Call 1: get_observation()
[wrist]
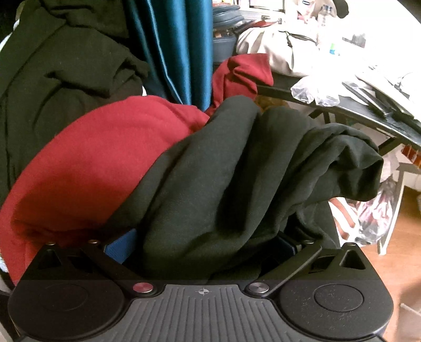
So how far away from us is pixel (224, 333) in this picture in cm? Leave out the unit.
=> 3.8
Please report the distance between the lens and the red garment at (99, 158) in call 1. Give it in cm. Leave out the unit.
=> 13.5
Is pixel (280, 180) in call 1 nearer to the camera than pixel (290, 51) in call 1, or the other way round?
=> pixel (280, 180) in call 1
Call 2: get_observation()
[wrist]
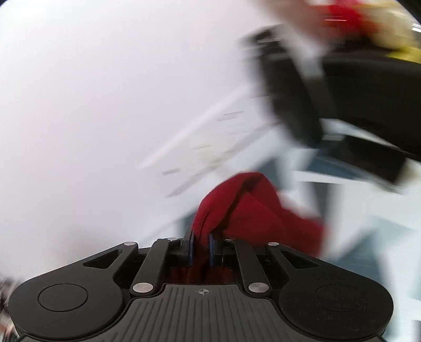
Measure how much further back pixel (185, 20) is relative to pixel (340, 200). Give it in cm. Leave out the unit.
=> 3.9
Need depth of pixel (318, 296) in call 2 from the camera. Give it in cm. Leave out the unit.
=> 4.6
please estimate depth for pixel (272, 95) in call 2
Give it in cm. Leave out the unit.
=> 31.9
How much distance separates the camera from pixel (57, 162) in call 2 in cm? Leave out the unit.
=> 32.7
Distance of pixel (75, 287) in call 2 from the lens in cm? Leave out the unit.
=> 4.8
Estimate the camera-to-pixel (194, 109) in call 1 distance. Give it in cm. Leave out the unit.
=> 25.4
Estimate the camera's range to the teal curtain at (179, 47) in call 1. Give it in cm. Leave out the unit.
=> 27.9
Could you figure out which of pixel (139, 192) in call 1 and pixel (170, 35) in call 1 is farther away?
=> pixel (170, 35) in call 1
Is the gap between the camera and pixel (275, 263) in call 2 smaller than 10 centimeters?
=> yes
